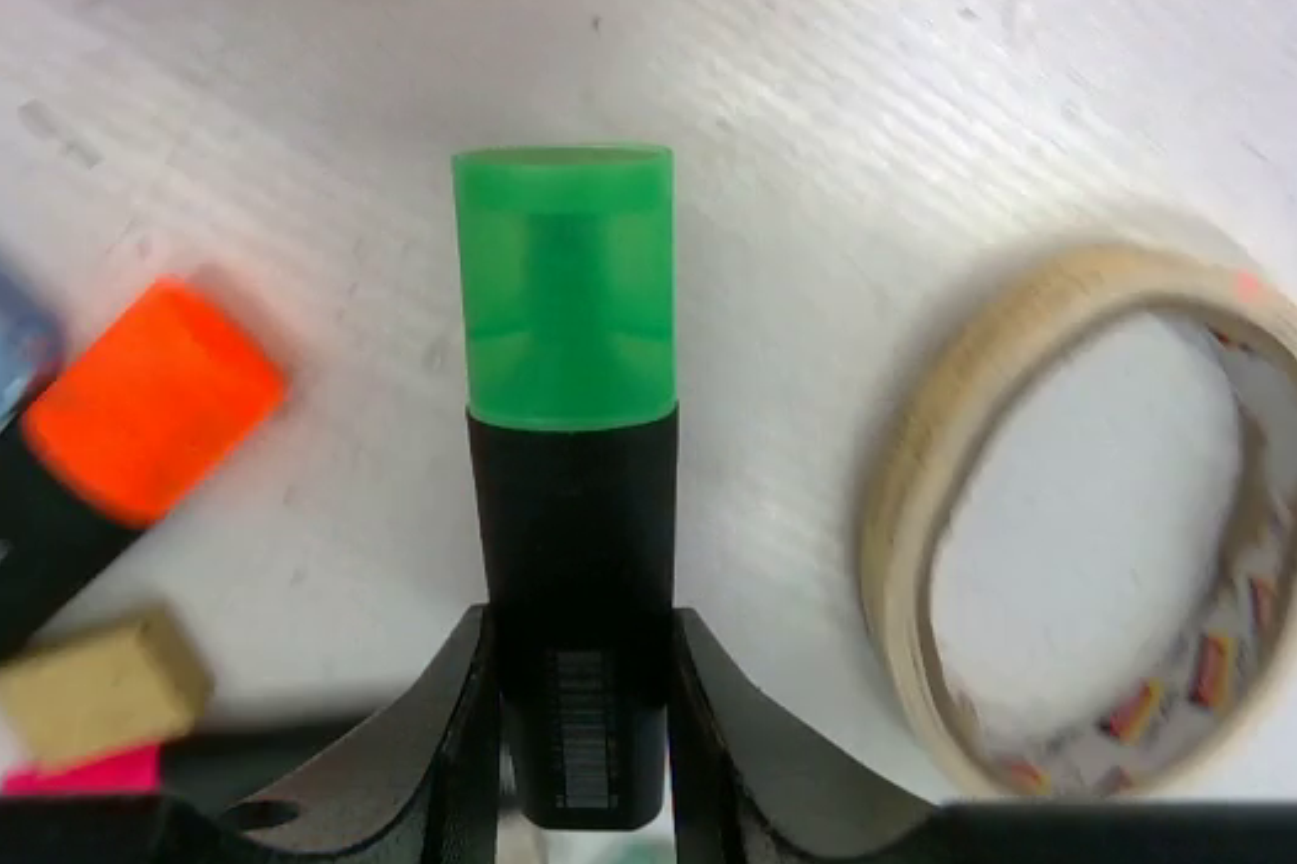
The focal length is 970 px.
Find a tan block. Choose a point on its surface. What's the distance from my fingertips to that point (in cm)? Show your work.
Where the fingertips would meet: at (588, 612), depth ~ 14.9 cm
Tan block: at (104, 690), depth ~ 17.2 cm
Forward = object depth - fingertip depth = 17.2 - 14.9 = 2.3 cm
Right of the fingertips ~ -8.7 cm
Down from the fingertips ~ 1.7 cm
Total distance = sqrt(forward**2 + right**2 + down**2) = sqrt(2.3**2 + (-8.7)**2 + 1.7**2) = 9.2 cm
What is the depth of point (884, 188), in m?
0.152
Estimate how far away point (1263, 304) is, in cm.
14.3
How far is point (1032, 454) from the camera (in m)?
0.169
